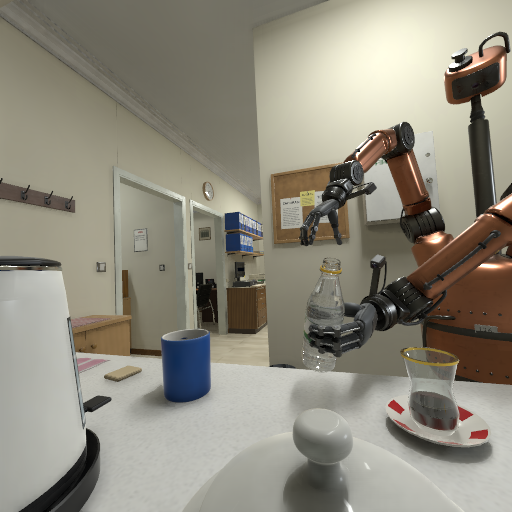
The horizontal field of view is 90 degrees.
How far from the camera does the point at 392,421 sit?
32.1 cm

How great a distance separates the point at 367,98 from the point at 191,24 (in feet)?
4.507

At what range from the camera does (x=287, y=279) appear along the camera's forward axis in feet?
5.720

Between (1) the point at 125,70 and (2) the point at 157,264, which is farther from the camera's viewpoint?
(2) the point at 157,264

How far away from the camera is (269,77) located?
1.834 m

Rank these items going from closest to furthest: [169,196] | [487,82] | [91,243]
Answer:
1. [487,82]
2. [91,243]
3. [169,196]

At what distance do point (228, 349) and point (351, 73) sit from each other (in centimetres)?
332.0

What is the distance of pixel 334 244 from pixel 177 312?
2.451 m

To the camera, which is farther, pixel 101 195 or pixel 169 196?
pixel 169 196

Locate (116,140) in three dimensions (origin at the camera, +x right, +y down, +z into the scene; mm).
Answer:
(-1338, -1107, 2439)

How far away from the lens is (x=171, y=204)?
347.3 centimetres

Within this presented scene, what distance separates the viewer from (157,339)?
3.470 metres

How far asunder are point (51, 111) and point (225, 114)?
165.6cm

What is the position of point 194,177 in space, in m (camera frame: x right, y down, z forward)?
(-0.909, -1.161, 3.761)

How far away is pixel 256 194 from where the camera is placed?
20.032 feet

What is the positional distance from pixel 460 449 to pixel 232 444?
24.4 centimetres

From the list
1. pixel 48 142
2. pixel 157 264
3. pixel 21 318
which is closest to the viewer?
pixel 21 318

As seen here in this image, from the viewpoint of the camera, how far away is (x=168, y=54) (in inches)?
82.08

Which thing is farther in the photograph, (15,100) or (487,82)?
(15,100)

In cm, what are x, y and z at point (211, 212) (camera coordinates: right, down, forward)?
(-73.2, -71.6, 418.7)

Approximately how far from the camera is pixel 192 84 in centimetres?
243.1

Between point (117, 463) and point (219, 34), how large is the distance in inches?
99.50

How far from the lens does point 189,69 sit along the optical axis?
2249 mm
